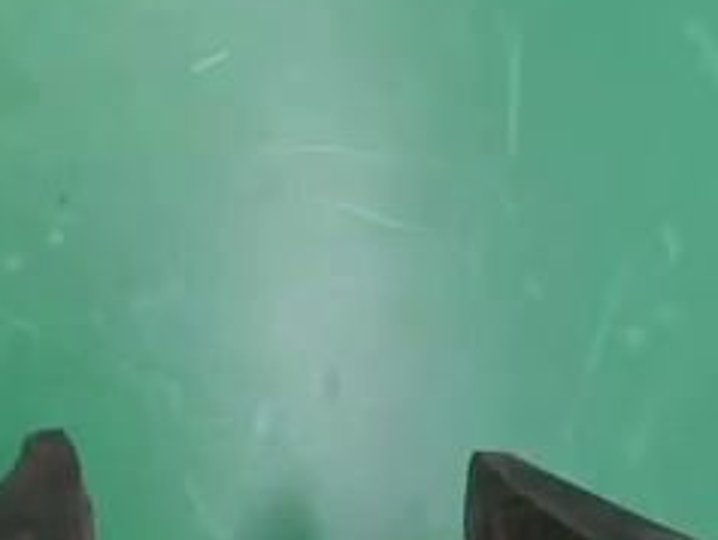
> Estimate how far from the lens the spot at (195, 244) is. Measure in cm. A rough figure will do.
About 15 centimeters from the camera.
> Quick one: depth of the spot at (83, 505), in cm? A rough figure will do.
9 centimeters from the camera.
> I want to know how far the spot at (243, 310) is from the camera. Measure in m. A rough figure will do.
It's 0.15 meters away.
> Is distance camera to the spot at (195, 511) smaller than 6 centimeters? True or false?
false
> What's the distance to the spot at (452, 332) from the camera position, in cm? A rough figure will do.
Roughly 16 centimeters from the viewpoint.
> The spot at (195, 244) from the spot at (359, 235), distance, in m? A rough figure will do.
That's roughly 0.03 meters.
